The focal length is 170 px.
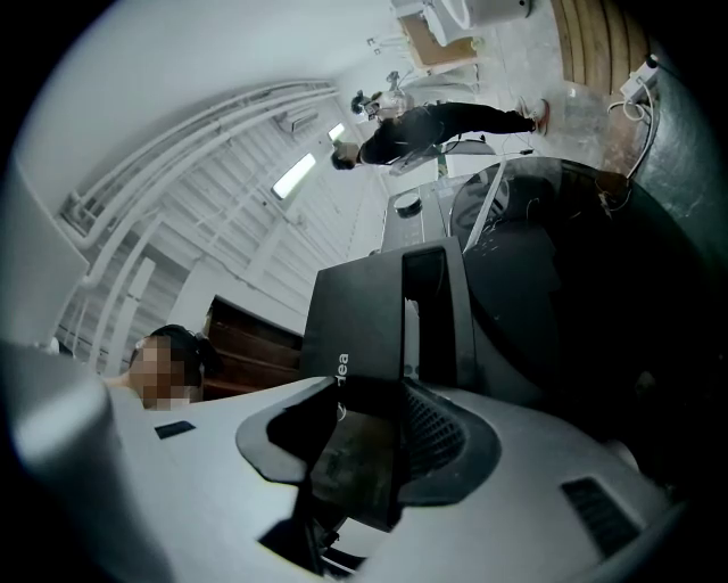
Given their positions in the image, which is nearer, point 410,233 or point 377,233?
point 410,233

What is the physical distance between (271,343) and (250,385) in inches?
19.72

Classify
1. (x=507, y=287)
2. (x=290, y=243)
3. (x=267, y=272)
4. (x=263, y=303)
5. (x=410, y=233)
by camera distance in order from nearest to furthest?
(x=507, y=287), (x=410, y=233), (x=263, y=303), (x=267, y=272), (x=290, y=243)

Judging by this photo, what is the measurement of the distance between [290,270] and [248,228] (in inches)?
30.90

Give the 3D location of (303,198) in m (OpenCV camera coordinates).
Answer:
(-0.955, -1.398, 2.299)

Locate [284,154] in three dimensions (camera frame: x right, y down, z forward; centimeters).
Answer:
(-133.9, -224.9, 220.5)

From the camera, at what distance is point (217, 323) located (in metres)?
1.21

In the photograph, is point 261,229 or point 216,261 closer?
point 216,261

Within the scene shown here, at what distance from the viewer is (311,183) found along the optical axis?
2.47 m

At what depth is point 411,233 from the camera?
34.5 centimetres

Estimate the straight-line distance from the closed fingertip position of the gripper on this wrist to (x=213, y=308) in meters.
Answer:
1.79

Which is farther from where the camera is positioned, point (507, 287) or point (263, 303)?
point (263, 303)

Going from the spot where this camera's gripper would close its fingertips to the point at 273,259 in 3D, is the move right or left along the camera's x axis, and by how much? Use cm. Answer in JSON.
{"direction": "left", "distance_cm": 120.2}

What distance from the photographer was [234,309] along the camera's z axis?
148.7cm

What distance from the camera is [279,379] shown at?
153.5cm

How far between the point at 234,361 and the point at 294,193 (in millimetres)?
2346

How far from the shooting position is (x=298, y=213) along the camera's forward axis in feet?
7.05

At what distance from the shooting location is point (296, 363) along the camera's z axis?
1.93 m

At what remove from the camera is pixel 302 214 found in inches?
82.72

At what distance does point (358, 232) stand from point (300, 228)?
2368 mm

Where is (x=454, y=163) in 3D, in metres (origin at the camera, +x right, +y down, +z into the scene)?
(1.344, -1.993, 2.128)

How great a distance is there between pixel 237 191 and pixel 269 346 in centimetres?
182.3

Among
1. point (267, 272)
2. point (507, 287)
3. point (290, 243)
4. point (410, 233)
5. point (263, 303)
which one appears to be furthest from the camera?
point (290, 243)

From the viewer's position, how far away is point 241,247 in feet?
5.46

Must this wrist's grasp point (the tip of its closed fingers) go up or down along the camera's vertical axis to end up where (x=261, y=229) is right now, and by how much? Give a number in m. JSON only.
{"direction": "up", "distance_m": 0.844}

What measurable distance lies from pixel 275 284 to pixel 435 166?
5.61 m

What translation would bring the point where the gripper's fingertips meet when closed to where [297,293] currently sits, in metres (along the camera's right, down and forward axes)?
(-0.992, -0.043, 2.261)
